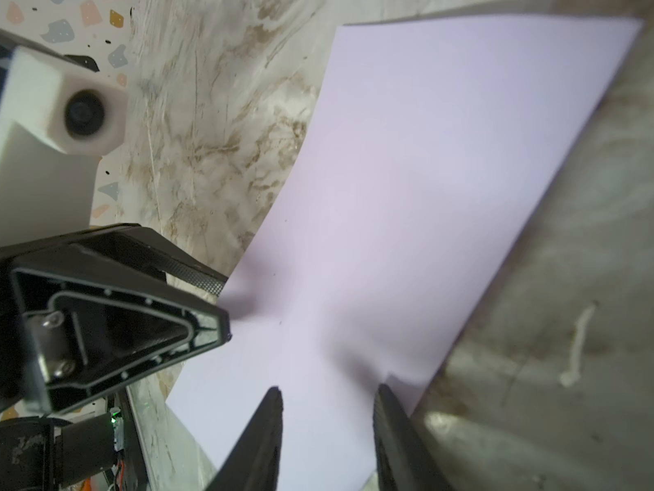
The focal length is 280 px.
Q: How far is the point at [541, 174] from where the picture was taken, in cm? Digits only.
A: 6.6
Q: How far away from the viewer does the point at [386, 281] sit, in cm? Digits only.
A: 9.5
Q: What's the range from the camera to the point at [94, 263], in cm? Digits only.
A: 11.7
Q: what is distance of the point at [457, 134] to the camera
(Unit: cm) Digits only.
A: 7.9
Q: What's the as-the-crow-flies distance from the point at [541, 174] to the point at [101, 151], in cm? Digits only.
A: 16.9
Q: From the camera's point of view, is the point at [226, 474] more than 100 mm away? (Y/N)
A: N.
